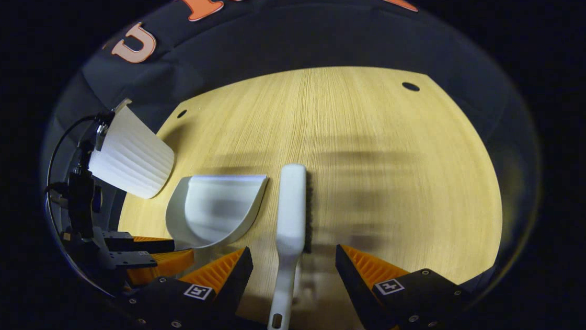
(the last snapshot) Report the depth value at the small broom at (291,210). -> 18.4 centimetres
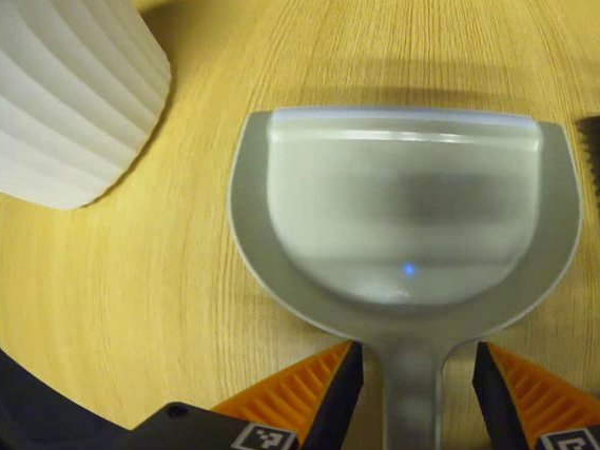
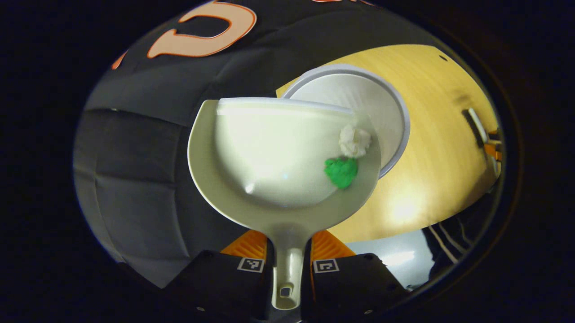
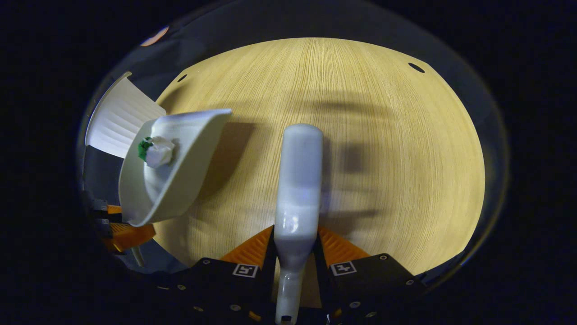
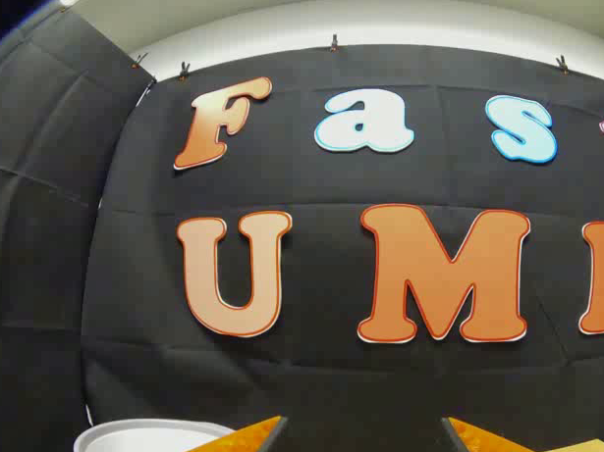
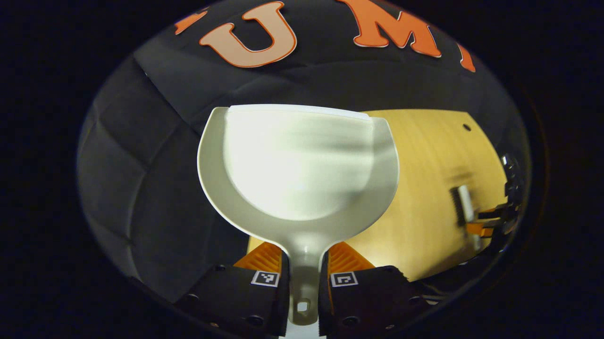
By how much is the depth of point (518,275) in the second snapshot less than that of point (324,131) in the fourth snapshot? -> 3.3 centimetres
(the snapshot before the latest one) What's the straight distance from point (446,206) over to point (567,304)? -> 36.4 centimetres
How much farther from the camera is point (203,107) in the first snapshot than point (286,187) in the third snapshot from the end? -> 39.5 centimetres
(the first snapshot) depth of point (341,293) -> 14.5 centimetres
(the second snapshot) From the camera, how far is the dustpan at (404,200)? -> 16.0 centimetres
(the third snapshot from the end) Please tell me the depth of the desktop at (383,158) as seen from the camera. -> 14.4 centimetres
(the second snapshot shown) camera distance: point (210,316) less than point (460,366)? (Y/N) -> N
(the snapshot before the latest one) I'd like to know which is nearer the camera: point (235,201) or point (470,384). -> point (470,384)
